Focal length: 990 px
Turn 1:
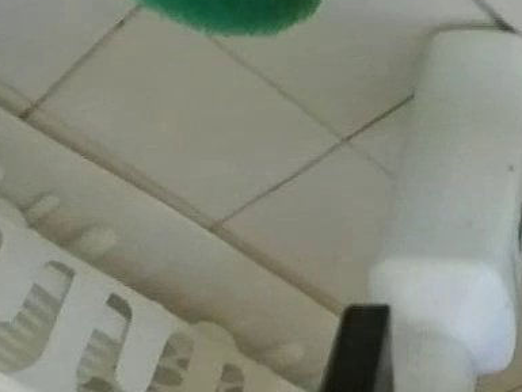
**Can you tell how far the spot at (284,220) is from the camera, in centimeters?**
54.2

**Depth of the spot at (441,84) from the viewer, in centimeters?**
38.8

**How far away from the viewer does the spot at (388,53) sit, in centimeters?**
43.2

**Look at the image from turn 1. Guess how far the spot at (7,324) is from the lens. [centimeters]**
52.4

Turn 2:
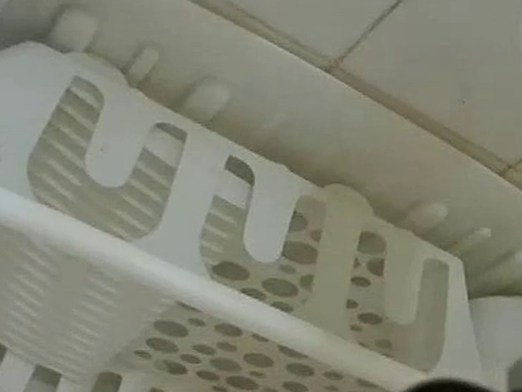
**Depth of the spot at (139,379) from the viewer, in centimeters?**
73.7

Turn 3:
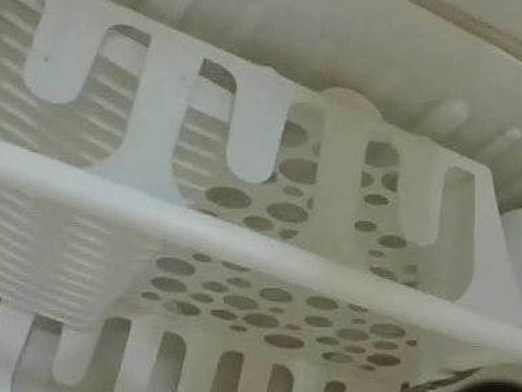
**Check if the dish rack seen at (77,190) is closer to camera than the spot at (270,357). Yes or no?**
Yes

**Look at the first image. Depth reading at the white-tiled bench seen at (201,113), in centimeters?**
49.5

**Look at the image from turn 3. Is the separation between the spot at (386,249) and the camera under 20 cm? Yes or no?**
No

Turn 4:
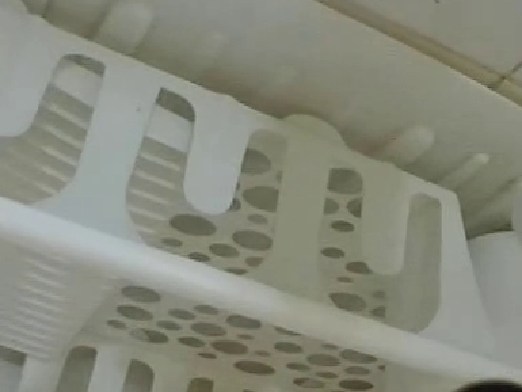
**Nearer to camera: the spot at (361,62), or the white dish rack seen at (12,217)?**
white dish rack seen at (12,217)

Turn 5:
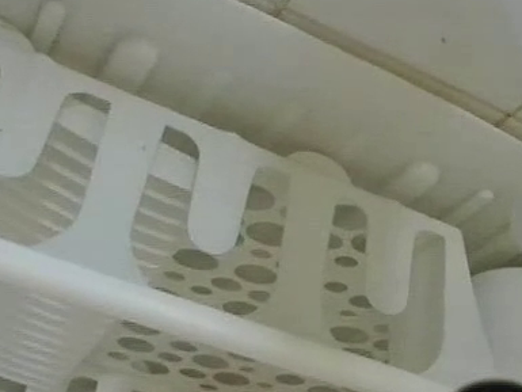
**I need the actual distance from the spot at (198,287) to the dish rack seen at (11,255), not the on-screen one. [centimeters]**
7.2

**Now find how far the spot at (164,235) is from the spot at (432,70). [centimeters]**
12.6

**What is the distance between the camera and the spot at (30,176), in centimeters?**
38.1

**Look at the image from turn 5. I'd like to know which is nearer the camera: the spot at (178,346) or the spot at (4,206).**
spot at (4,206)

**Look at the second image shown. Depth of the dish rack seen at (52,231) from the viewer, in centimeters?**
41.7

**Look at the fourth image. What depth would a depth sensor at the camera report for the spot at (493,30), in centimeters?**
40.0

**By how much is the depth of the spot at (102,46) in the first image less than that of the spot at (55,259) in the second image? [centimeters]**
11.8

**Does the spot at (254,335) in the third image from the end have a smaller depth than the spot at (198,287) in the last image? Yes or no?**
No

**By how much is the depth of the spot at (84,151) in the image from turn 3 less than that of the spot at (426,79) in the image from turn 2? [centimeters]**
9.1

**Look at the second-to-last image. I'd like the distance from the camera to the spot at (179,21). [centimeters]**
41.9

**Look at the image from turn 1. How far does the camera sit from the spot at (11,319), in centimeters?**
52.7

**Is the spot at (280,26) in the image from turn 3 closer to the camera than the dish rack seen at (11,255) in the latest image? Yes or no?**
No

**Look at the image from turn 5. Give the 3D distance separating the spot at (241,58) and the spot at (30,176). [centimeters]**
9.3

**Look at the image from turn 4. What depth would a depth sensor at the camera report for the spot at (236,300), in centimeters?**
36.7

